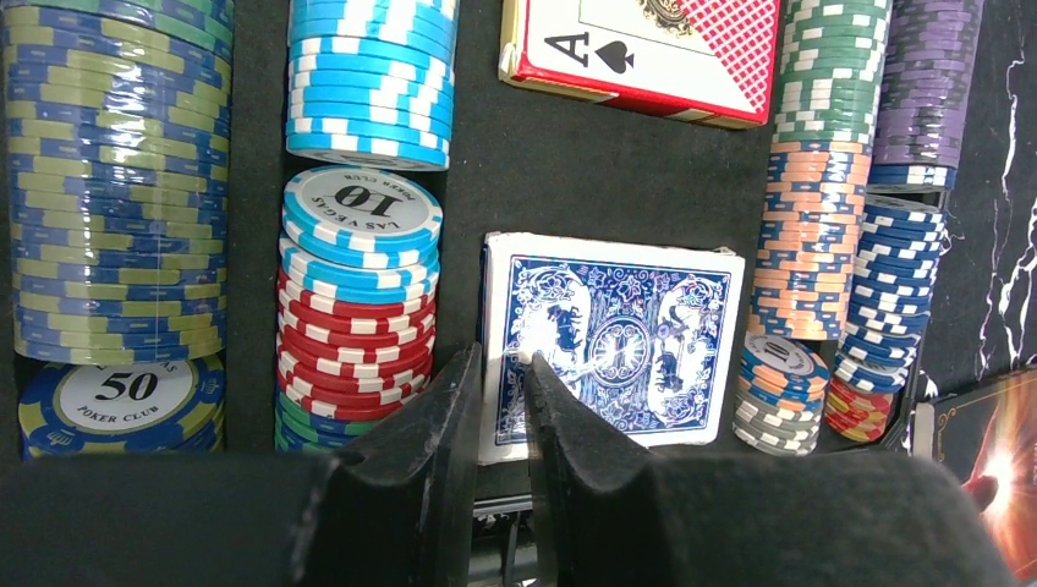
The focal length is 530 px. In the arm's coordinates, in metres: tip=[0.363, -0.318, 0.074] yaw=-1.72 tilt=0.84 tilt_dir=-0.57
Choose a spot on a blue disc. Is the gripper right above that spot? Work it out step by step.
Blue disc: at (131, 409)
Going straight down, the gripper lands at: (500, 361)
Gap right in the picture ≈ -0.089 m
Gap up in the picture ≈ -0.003 m
Picture right, in the arm's axes = (cos(yaw), sin(yaw)) = (cos(-1.72), sin(-1.72)) = (-0.149, -0.989)
Picture up, in the arm's axes = (-sin(yaw), cos(yaw)) = (0.989, -0.149)
Move = gap right · picture right + gap up · picture up = -0.089 · (-0.149, -0.989) + (-0.003) · (0.989, -0.149) = (0.010, 0.088) m
Target = tip + move = (0.363, -0.318) + (0.010, 0.088) = (0.373, -0.230) m
Length of the move = √(0.010² + 0.088²) = 0.089 m
Lined up (within 0.02 m)? 0.089 ≥ 0.02, so no
